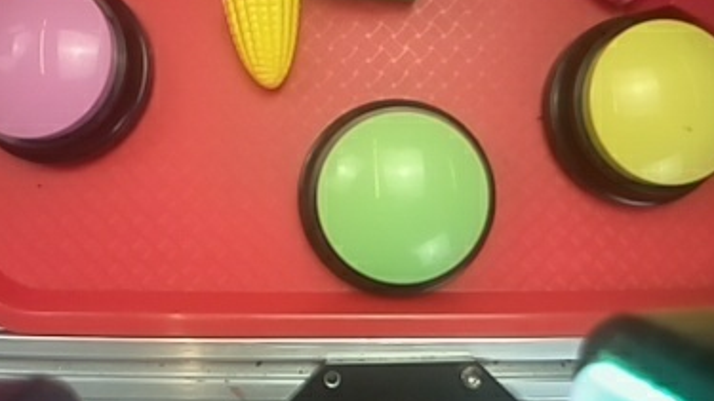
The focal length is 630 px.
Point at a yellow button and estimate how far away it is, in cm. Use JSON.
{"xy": [665, 103], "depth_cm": 25.4}
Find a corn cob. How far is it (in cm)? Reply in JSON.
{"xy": [265, 35], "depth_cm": 26.5}
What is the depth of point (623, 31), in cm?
25.9
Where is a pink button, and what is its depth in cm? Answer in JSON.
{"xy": [39, 57], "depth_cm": 25.2}
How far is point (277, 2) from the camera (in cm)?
26.2
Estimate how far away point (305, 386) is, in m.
0.272
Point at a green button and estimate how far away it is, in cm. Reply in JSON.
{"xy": [400, 194], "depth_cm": 25.4}
